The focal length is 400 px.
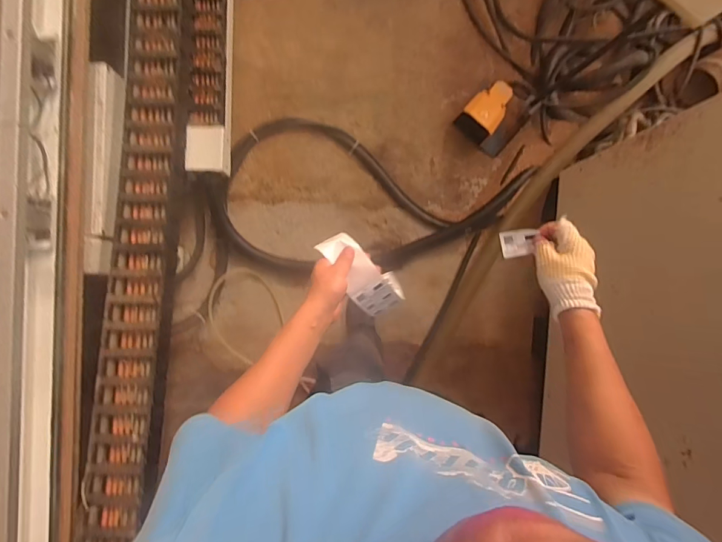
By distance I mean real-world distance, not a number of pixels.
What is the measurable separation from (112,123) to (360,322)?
0.985 meters

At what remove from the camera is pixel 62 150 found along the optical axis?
91.3 cm

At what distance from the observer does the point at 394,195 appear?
1536mm

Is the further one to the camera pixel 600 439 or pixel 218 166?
pixel 218 166

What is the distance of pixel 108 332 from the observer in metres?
0.991

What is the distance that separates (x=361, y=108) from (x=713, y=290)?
3.935 feet

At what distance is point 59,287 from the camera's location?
0.914m

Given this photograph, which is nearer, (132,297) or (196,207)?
(132,297)

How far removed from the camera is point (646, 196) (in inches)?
38.39

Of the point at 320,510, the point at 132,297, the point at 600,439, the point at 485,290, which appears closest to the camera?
the point at 320,510

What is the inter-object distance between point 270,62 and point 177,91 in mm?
550

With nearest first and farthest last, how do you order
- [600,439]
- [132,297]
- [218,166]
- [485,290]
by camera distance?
[600,439] → [132,297] → [218,166] → [485,290]

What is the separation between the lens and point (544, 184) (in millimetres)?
1477

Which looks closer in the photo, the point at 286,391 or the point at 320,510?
the point at 320,510

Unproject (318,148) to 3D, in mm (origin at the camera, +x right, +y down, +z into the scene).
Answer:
(-161, -467, 1536)

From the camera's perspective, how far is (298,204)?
1.530 metres

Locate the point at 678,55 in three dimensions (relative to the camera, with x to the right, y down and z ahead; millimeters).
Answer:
(1110, -754, 1406)

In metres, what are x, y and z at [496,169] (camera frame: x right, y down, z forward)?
(0.514, -0.384, 1.518)

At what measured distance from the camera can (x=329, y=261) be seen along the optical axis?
0.620 meters

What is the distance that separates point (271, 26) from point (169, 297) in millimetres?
1132

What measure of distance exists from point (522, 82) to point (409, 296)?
0.916 metres

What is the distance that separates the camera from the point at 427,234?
4.995 feet

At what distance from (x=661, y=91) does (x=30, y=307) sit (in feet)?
6.602
